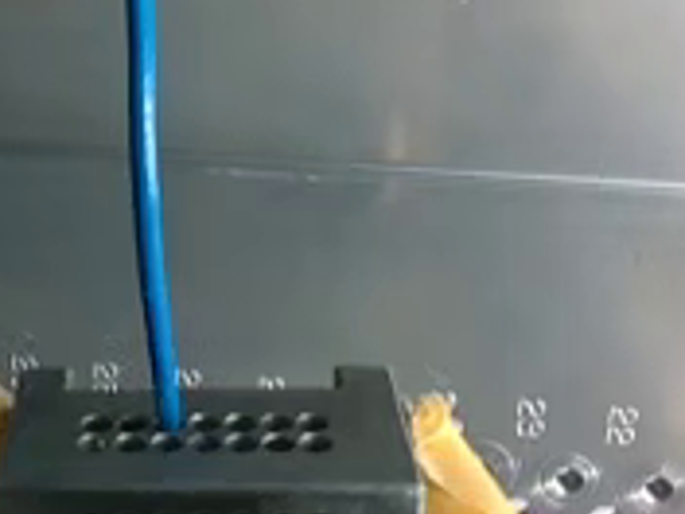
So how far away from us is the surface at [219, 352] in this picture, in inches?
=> 10.8
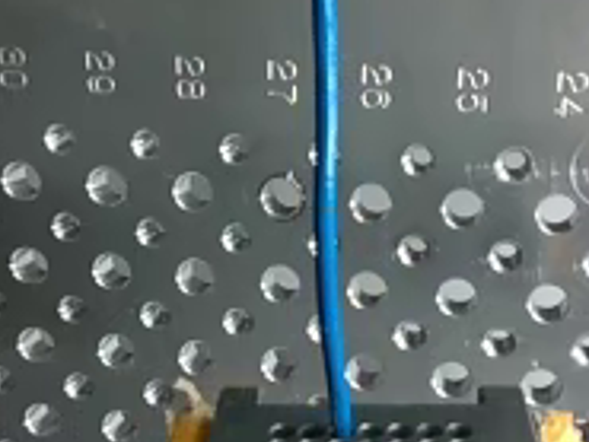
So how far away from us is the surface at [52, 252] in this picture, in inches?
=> 8.9
